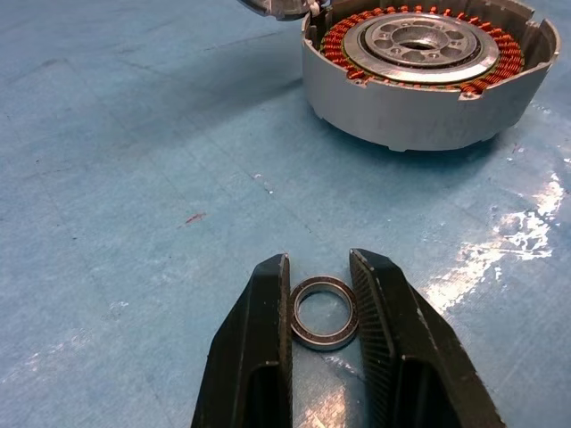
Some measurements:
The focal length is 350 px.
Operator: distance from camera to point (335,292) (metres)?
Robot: It's roughly 0.106 m from the lens.
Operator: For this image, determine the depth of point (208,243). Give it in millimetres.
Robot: Roughly 118 mm from the viewpoint.
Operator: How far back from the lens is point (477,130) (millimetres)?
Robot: Approximately 125 mm.
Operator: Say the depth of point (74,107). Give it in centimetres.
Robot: Its depth is about 16.5 cm.
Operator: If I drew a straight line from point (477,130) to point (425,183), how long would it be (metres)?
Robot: Close to 0.026 m.
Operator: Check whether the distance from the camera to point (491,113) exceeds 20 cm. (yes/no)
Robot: no
